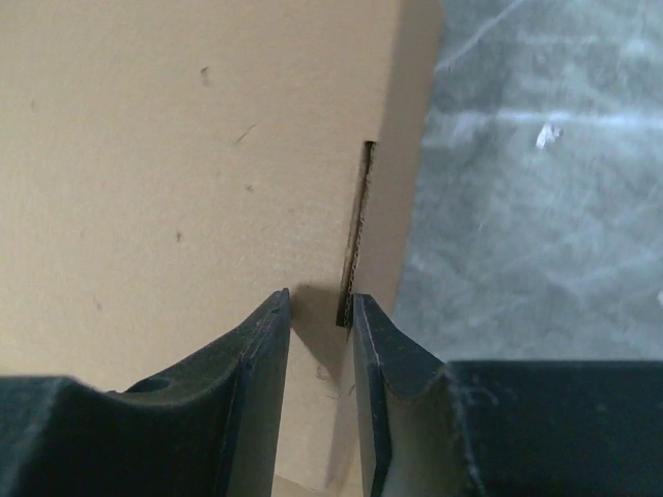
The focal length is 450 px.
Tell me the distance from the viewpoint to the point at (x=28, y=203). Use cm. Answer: It's roughly 18.8 centimetres from the lens.
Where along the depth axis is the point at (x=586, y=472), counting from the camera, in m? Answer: Around 0.029 metres.
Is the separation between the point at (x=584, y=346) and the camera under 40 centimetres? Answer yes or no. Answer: Yes
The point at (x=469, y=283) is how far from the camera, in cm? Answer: It's about 19.1 centimetres away.
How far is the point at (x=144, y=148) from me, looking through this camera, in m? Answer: 0.166 metres.
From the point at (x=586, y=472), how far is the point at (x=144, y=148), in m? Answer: Roughly 0.170 metres.
